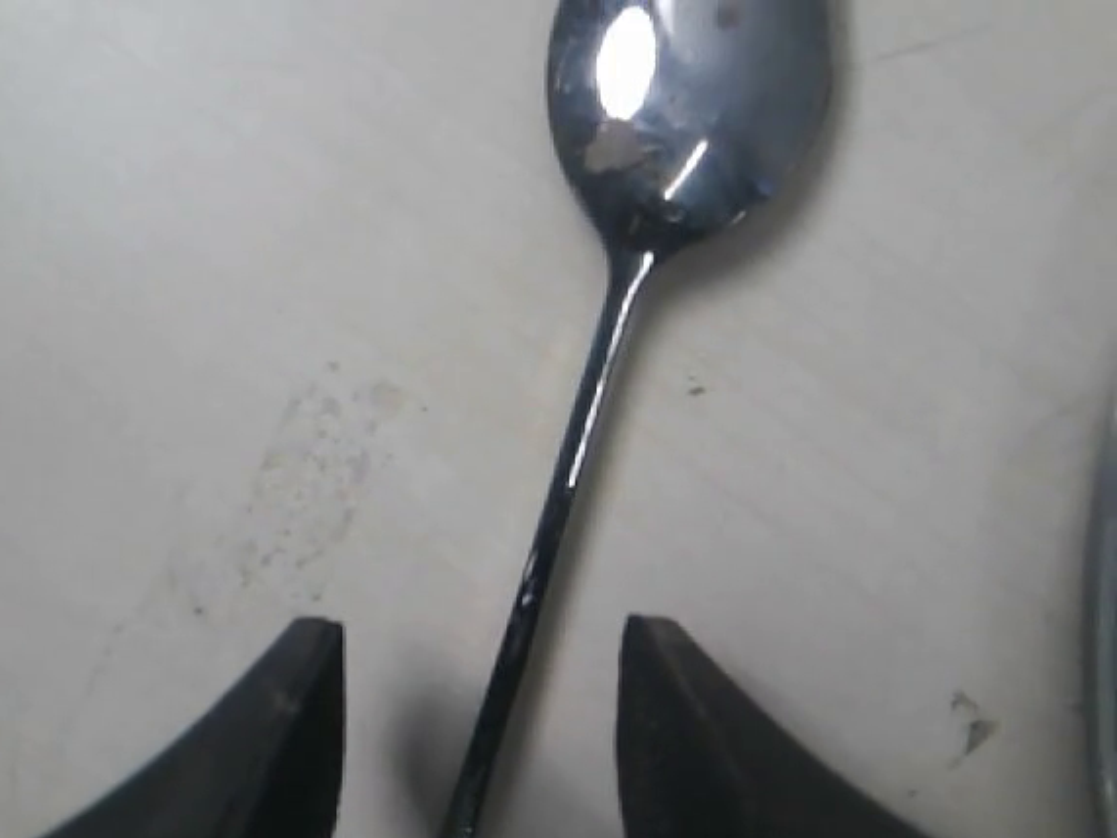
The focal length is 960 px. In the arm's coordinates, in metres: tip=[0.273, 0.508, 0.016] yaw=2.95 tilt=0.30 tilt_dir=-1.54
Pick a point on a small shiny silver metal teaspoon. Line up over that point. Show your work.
Small shiny silver metal teaspoon: pixel (580, 451)
Spot straight below the gripper: (491, 644)
Gap right in the picture ≈ 0.013 m
Gap up in the picture ≈ 0.028 m
Picture right, in the arm's axes = (cos(yaw), sin(yaw)) = (cos(2.95), sin(2.95)) = (-0.982, 0.190)
Picture up, in the arm's axes = (-sin(yaw), cos(yaw)) = (-0.190, -0.982)
Move = gap right * picture right + gap up * picture up = 0.013 * (-0.982, 0.190) + 0.028 * (-0.190, -0.982) = (-0.018, -0.025) m
New position = tip + move = (0.273, 0.508) + (-0.018, -0.025) = (0.255, 0.483) m
Distance to move = sqrt((-0.018)^2 + (-0.025)^2) = 0.031 m
Lined up before moving (within 0.02 m)? 0.031 >= 0.02, so no
